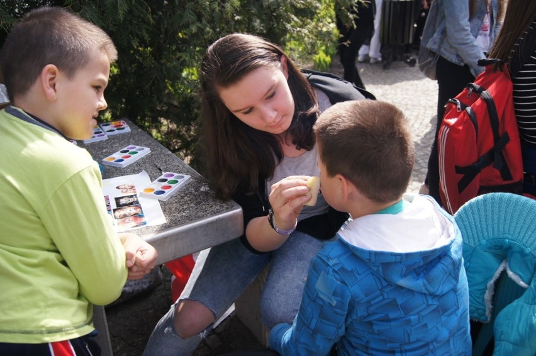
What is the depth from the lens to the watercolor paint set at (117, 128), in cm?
271.9
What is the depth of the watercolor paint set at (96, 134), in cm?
260.0
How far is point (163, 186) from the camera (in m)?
2.068
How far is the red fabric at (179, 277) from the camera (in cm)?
261.3
